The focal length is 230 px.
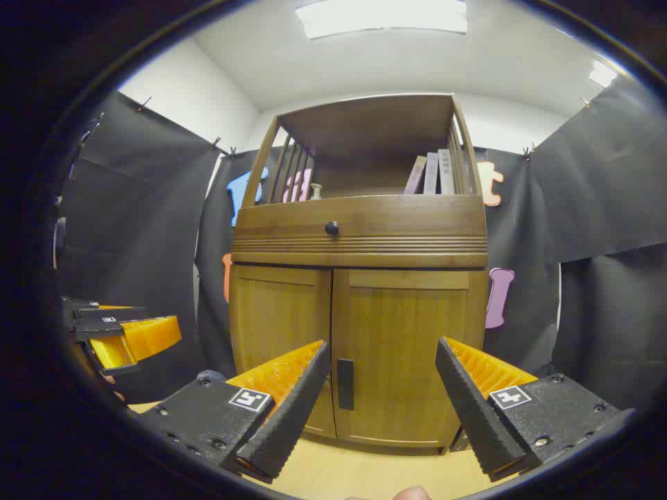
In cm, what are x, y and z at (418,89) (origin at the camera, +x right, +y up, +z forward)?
(60.3, 154.1, 129.9)

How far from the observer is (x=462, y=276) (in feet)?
1.060

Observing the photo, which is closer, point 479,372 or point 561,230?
point 479,372

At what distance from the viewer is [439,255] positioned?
0.340m

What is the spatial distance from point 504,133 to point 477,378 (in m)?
1.621

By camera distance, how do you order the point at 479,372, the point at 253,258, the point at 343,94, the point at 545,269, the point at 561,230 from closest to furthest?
the point at 479,372 < the point at 253,258 < the point at 561,230 < the point at 545,269 < the point at 343,94

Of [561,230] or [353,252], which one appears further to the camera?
[561,230]

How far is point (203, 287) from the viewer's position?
41.03 inches

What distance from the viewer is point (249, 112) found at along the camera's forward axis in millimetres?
1585

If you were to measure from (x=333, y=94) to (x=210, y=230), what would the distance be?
1606 mm

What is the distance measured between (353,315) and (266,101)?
226.8cm

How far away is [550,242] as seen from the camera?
68.4 centimetres

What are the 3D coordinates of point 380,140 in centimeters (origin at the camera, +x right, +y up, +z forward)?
(15.9, 47.7, 74.8)

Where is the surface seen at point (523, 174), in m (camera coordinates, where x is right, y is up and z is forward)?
(1.014, 0.498, 0.832)

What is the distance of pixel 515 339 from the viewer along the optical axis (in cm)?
71.4

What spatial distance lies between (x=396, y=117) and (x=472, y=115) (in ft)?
3.291

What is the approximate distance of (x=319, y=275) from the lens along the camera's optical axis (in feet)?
1.377

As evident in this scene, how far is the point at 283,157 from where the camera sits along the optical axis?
70.9cm

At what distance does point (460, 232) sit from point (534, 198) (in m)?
0.976

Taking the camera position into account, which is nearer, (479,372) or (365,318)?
(479,372)

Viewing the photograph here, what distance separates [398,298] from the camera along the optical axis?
359 millimetres

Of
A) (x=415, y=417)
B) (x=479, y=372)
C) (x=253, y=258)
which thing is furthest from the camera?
(x=253, y=258)

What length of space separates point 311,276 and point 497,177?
109.6cm
